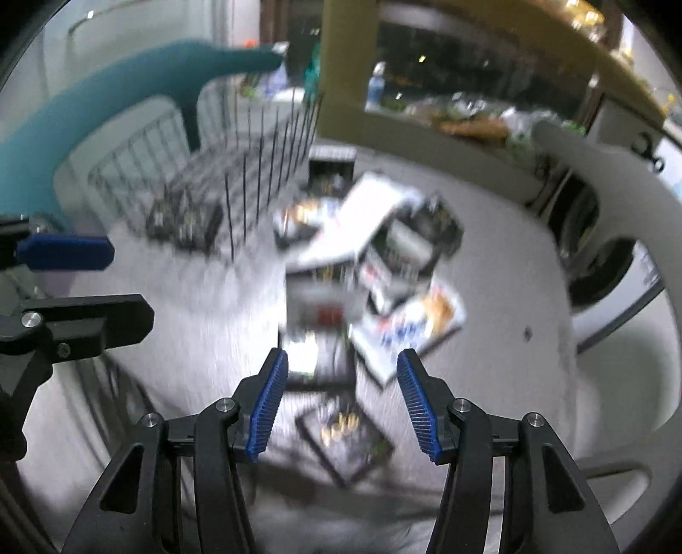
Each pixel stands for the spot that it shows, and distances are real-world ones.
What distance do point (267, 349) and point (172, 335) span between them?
3.91 inches

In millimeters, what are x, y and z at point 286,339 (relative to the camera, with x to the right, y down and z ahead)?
(-43, 43, 204)

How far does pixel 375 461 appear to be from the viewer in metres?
0.15

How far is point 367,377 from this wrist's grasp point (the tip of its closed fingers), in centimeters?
9.5

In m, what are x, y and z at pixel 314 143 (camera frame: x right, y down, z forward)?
(-0.047, -0.260, 0.427)

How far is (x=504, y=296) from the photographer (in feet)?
0.89

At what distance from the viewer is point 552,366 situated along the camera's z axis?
0.732 ft

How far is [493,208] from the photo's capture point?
37.2cm

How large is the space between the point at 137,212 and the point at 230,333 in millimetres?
275

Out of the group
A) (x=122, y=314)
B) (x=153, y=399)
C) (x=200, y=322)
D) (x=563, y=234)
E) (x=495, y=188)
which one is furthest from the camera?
(x=495, y=188)

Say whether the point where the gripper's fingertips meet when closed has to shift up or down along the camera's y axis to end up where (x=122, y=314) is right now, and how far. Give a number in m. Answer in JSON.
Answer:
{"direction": "up", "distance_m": 0.027}

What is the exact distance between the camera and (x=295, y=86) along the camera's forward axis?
89.5 cm

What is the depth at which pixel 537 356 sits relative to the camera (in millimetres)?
231

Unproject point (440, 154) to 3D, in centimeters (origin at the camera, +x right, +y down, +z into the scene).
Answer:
(36.2, -47.5, 81.5)

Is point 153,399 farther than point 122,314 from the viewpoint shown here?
Yes

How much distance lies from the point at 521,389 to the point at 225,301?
1.038 ft

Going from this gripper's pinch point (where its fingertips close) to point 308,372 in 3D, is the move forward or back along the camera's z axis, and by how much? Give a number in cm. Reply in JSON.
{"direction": "forward", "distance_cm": 6.1}

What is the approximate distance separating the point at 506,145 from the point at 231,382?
40.89 inches

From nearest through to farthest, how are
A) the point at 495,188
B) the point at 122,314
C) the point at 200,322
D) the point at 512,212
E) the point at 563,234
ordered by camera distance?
the point at 122,314, the point at 200,322, the point at 512,212, the point at 563,234, the point at 495,188

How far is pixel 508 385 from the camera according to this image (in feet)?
0.70

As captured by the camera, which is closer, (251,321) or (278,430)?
(278,430)

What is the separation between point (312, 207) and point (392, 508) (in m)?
0.30

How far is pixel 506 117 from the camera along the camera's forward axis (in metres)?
0.68

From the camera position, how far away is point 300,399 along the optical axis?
0.20m

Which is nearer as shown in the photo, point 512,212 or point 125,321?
point 125,321

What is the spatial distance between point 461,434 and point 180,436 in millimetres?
88

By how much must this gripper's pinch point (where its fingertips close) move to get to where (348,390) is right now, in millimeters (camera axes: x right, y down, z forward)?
(6, 45, 64)
